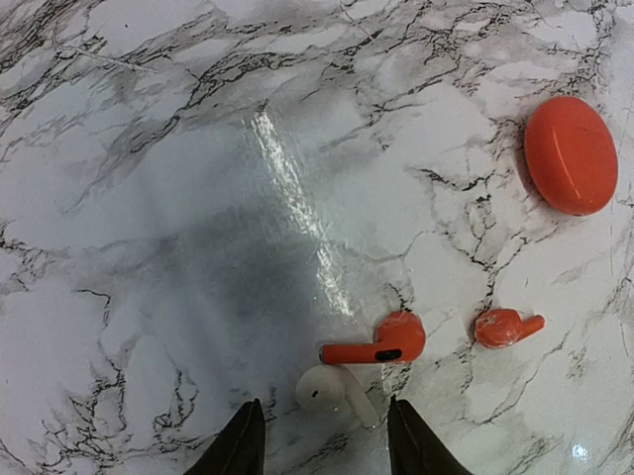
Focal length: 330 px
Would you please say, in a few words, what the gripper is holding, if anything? Nothing is being held
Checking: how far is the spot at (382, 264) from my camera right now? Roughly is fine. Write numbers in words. eleven centimetres
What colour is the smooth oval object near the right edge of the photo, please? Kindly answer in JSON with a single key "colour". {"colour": "red"}
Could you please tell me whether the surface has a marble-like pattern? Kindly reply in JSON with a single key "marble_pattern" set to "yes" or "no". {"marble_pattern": "yes"}
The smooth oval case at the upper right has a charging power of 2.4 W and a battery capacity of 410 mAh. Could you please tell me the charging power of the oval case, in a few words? 2.4 W
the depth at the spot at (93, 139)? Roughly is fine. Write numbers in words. ten centimetres
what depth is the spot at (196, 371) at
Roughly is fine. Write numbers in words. ten centimetres
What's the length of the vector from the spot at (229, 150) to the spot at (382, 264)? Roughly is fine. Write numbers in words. six centimetres
